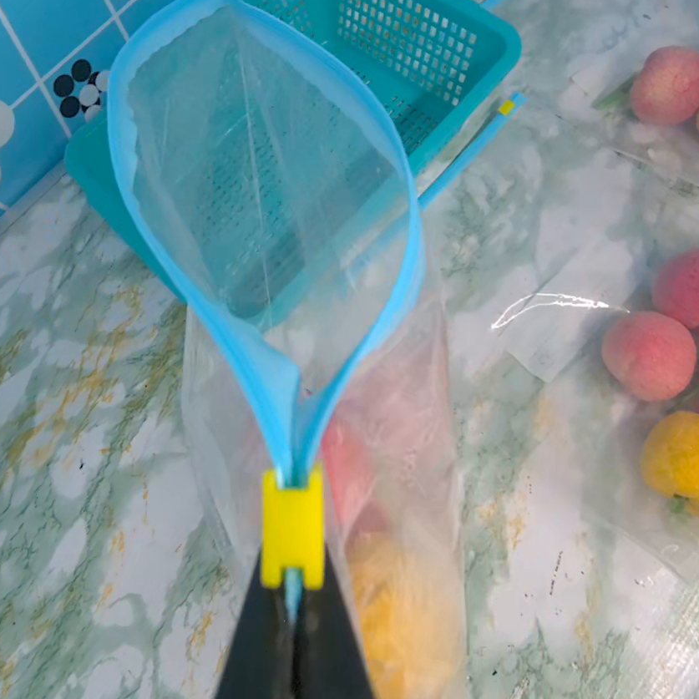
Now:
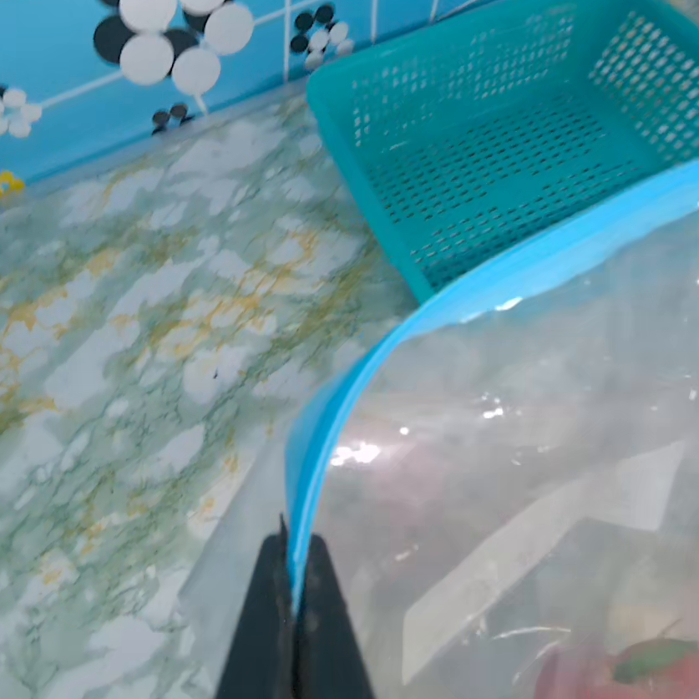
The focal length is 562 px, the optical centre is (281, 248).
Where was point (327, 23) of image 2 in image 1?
[88, 78]
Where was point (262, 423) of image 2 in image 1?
[137, 490]
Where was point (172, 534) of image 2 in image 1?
[82, 635]
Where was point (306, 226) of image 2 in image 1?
[126, 283]
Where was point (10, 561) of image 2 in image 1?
out of view
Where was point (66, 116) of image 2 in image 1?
out of view
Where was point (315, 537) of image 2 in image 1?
on the gripper
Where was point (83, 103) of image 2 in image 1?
out of view
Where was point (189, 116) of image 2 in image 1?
out of view
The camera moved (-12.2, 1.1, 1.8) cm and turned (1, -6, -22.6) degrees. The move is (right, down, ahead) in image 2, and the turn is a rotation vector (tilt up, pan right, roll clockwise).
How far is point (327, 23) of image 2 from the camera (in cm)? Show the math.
Match in image 1: (88, 78)
Lens distortion: small, but non-square pixels can throw off triangulation
Depth ≈ 64.2 cm
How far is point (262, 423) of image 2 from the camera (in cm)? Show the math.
Match in image 1: (137, 490)
Lens distortion: small, but non-square pixels can throw off triangulation
Depth ≈ 46.5 cm
